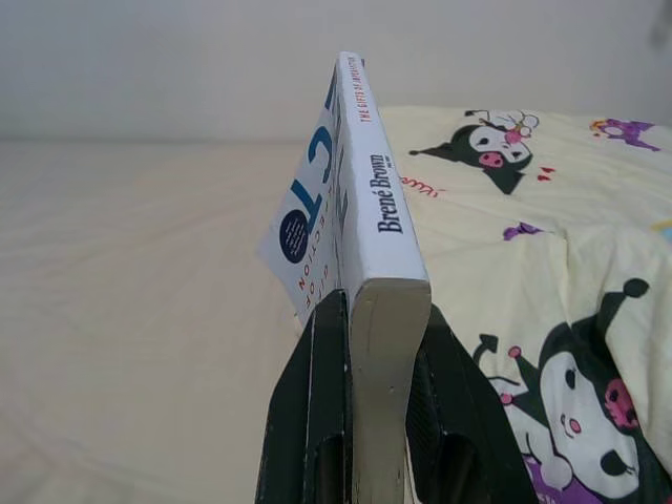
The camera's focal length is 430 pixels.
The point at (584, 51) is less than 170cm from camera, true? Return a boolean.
True
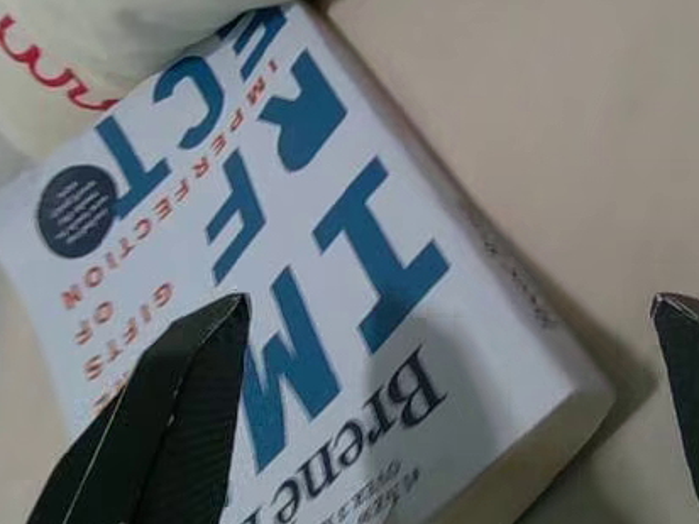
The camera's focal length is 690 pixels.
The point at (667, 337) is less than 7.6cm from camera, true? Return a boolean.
False
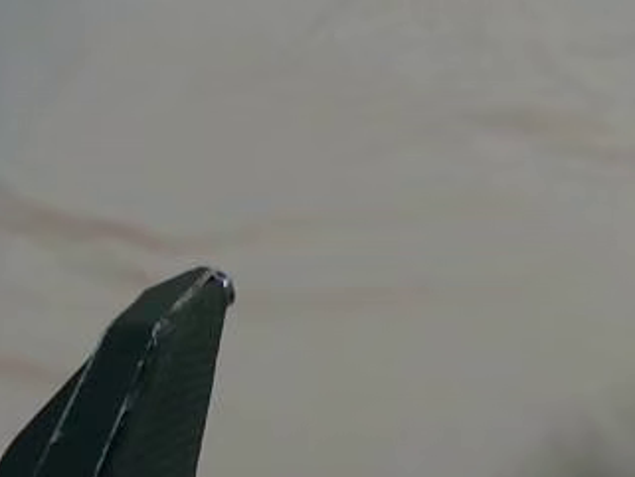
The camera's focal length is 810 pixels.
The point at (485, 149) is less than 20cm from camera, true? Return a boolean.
False
